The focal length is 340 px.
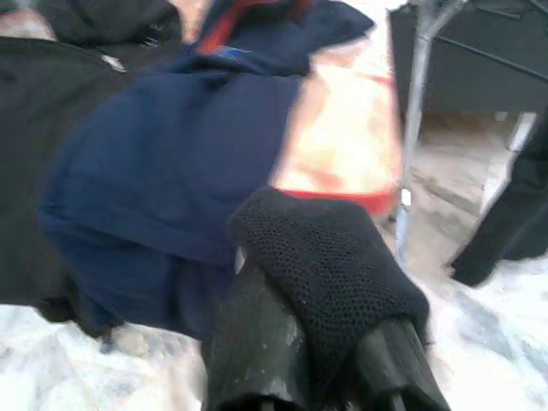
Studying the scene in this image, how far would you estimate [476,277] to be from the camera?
2.705ft

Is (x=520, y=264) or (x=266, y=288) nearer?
(x=266, y=288)

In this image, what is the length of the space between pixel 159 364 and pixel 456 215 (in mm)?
1057

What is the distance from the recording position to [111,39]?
14.05 inches

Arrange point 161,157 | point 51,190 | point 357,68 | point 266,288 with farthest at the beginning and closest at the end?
1. point 357,68
2. point 161,157
3. point 51,190
4. point 266,288

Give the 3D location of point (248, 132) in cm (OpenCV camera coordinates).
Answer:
(-1.7, -4.5, 21.2)

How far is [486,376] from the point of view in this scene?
82.0cm

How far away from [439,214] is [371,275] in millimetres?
1278

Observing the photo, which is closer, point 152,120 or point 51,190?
point 51,190

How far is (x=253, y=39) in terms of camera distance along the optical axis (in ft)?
0.936

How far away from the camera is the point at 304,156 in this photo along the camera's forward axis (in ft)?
0.685

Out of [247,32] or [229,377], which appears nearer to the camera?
[229,377]

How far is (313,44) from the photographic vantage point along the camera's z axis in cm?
31.7

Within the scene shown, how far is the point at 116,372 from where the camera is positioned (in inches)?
35.42

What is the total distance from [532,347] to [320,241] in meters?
1.071

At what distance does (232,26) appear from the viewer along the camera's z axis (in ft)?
0.945

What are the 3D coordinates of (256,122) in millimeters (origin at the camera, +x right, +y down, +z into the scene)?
(-12, -53, 217)

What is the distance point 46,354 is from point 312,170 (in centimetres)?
110.6

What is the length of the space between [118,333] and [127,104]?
0.958 meters

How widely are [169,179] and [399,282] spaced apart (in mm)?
164

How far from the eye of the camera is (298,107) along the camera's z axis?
24.4 cm

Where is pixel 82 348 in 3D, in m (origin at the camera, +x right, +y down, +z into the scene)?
(-0.546, 0.402, 0.962)

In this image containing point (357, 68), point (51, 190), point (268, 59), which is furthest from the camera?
point (357, 68)
